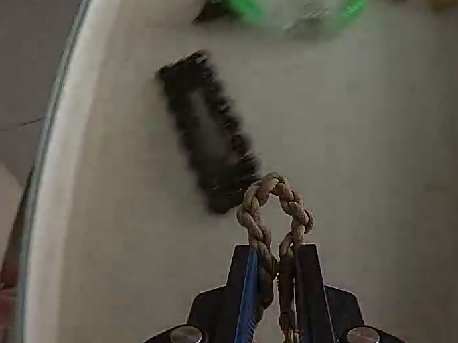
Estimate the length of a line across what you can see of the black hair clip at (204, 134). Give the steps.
Physical size ≈ 2.8 cm
Edge pixels: (182, 144), (238, 121)
Size in pixels = sqrt((238 - 182)^2 + (144 - 121)^2) = 61 px
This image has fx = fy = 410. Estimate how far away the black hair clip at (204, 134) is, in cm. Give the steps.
Distance from the camera = focal length * physical size / size in pixels = 410 * 2.8 / 61 = 18.8 cm
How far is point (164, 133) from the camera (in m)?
0.191
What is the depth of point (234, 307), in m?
0.091
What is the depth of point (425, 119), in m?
0.201
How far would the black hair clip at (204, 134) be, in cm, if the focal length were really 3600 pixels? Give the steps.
Distance from the camera = focal length * physical size / size in pixels = 3600 * 2.8 / 61 = 165.2 cm
